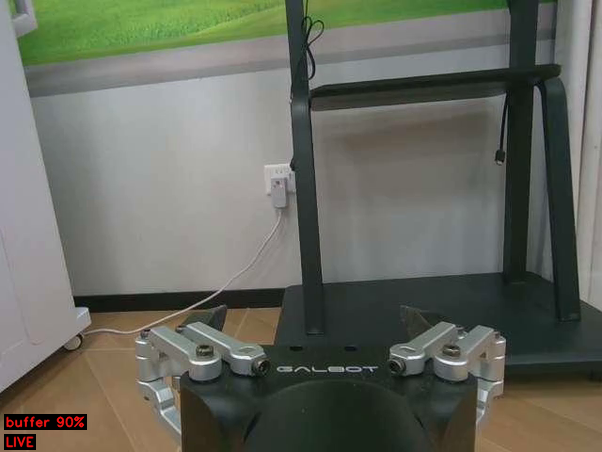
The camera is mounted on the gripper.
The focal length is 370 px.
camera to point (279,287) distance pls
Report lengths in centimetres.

113.5

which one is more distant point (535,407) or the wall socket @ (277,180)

wall socket @ (277,180)

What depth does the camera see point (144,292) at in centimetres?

118.3

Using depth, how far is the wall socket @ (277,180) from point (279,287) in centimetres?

33.1

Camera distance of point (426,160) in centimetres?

101.8

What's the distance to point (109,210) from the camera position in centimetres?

113.2

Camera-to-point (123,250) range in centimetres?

115.7

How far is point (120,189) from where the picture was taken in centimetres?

111.4

